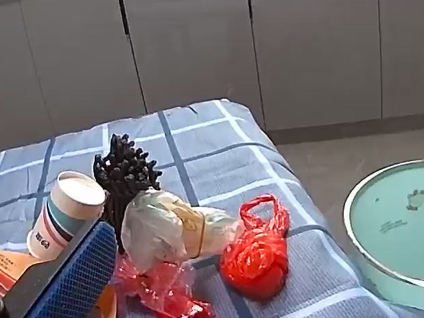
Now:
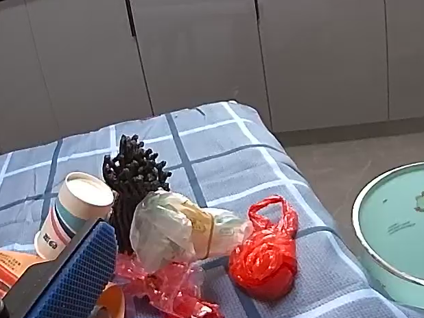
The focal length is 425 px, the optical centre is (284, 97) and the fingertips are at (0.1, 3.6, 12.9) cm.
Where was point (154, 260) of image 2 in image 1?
[145, 259]
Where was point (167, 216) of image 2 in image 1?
[158, 215]
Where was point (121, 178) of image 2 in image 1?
[112, 177]
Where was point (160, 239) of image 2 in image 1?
[152, 238]
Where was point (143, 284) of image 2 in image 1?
[134, 283]
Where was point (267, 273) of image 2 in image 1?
[259, 272]
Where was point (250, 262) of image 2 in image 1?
[241, 261]
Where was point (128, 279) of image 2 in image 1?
[120, 279]
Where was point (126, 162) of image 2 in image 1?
[117, 161]
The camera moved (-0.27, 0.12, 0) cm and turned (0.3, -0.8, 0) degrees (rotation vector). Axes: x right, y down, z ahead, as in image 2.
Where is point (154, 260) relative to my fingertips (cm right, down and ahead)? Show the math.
Same point in image 1: (145, 259)
Lens distortion: too large to triangulate
Estimated depth ≈ 29.2 cm
Right of the camera ≈ -9.8 cm
Down from the camera ≈ 12.3 cm
From the fingertips = (right, down, depth) - fingertips = (-9.8, 12.3, 29.2) - (0.1, 3.6, 12.9) = (-9.9, 8.7, 16.3) cm
Between the fingers? no
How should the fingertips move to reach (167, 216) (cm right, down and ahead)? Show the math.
Same point in image 1: (158, 215)
Lens distortion: too large to triangulate
Estimated depth ≈ 29.0 cm
Right of the camera ≈ -8.4 cm
Down from the camera ≈ 8.6 cm
From the fingertips = (right, down, depth) - fingertips = (-8.4, 8.6, 29.0) - (0.1, 3.6, 12.9) = (-8.5, 5.0, 16.1) cm
Between the fingers? no
